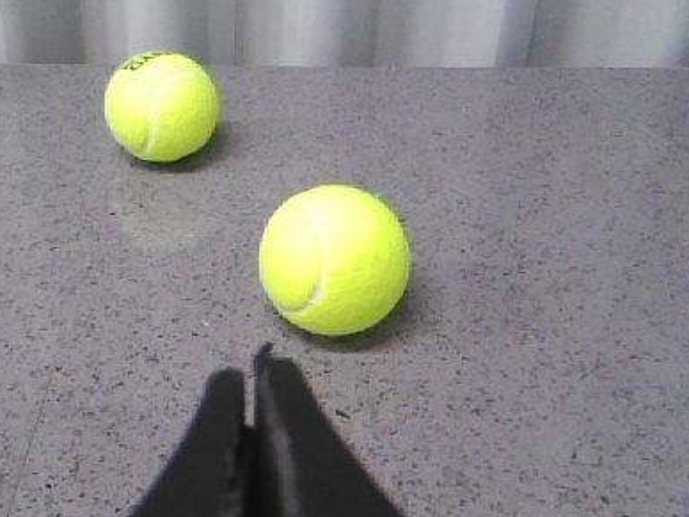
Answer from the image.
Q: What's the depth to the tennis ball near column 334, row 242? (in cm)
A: 36.4 centimetres
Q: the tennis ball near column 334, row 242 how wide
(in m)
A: 0.065 metres
